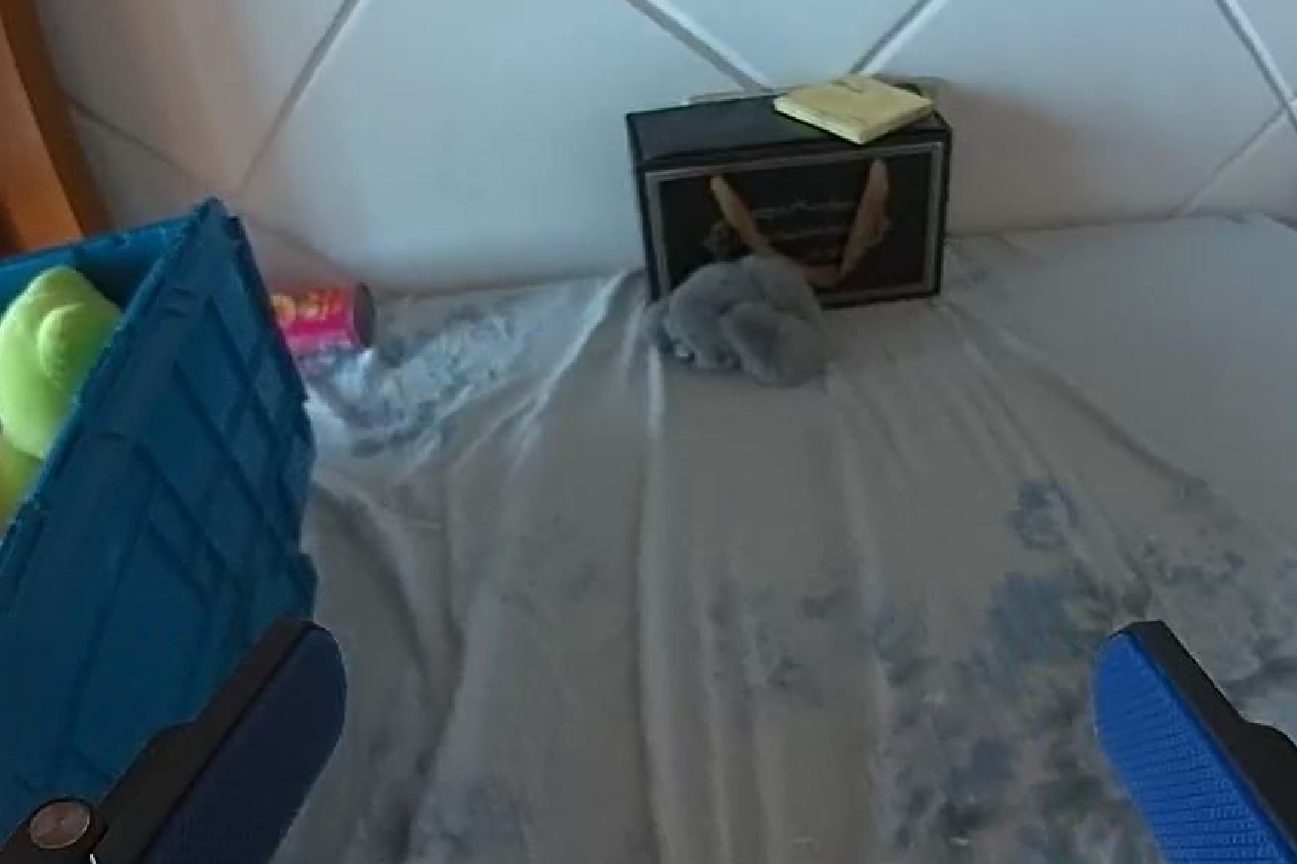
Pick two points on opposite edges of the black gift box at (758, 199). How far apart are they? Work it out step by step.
Actual size ≈ 28.5 cm
Endpoints: (636, 194), (948, 209)
Size in the image = √((948 - 636)² + (209 - 194)²) = 312 px
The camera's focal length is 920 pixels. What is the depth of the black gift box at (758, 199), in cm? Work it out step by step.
Distance from the camera = focal length · actual size / size in the image = 920 · 28.5 / 312 = 84.0 cm
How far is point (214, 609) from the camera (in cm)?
40.6
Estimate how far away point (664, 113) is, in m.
0.826
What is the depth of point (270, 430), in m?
0.516
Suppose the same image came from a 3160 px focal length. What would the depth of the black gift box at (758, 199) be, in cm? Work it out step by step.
Distance from the camera = focal length · actual size / size in the image = 3160 · 28.5 / 312 = 288.7 cm
